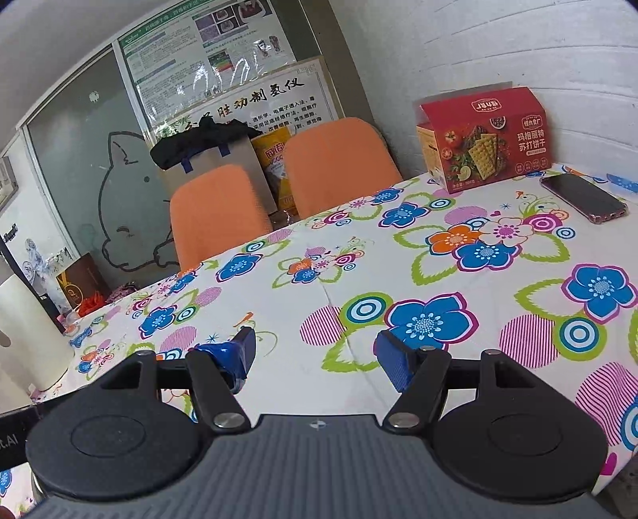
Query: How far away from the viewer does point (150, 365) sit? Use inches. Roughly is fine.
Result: The depth is 3 in.
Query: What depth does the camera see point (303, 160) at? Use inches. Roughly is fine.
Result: 38 in or so.
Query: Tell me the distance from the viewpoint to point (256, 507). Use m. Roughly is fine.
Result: Depth: 0.03 m.
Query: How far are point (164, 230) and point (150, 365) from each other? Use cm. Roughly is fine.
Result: About 165 cm, straight-line.
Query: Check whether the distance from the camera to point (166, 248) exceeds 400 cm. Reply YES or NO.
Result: NO
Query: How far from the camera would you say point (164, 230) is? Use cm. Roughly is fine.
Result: Around 150 cm.
